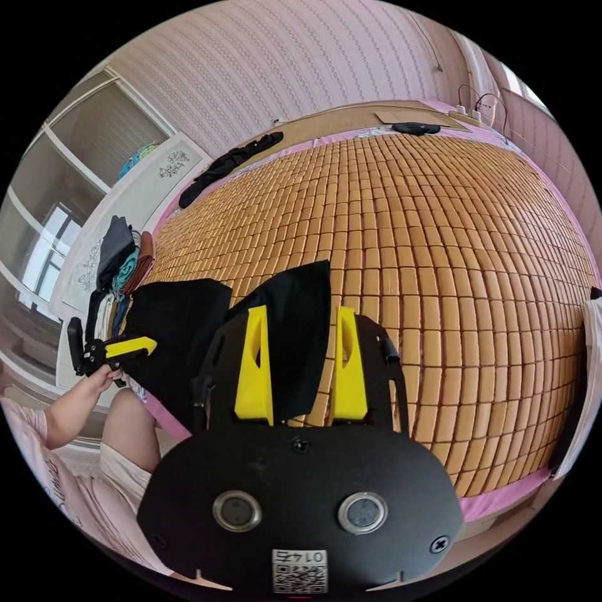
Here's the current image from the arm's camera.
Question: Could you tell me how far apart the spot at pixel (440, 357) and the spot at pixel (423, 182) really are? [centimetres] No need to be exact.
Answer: approximately 31 centimetres

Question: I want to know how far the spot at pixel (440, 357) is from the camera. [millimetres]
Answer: approximately 139 millimetres

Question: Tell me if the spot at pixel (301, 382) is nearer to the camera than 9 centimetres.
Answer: no

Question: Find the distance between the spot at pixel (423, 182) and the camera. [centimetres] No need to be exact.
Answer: approximately 23 centimetres

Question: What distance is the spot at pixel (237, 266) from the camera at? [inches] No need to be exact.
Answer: approximately 13 inches

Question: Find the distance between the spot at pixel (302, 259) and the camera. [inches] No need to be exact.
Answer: approximately 10 inches

